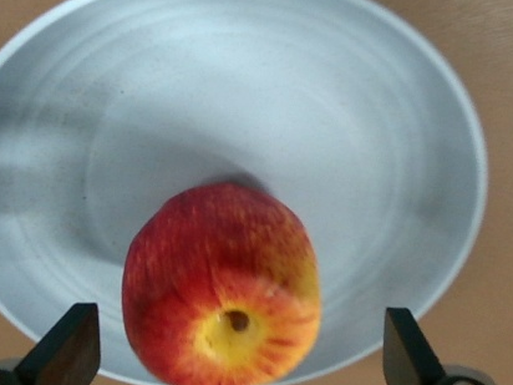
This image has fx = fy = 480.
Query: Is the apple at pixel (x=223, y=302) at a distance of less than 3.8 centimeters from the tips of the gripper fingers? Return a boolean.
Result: true
